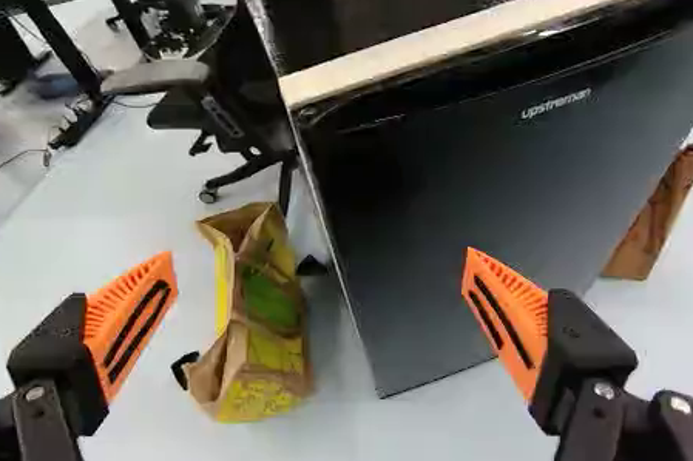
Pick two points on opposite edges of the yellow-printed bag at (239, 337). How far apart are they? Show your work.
Real size ≈ 45.8 cm
Edges: (230, 212), (246, 419)
Size in the image = √((246 - 230)² + (419 - 212)²) = 208 px
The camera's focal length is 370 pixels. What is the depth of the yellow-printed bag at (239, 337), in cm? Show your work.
Distance = focal length × real size / size in the image = 370 × 45.8 / 208 = 81.5 cm
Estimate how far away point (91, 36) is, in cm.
314.2
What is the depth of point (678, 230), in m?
0.956
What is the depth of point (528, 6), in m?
0.331
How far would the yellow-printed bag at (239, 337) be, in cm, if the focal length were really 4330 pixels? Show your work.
Distance = focal length × real size / size in the image = 4330 × 45.8 / 208 = 953.4 cm
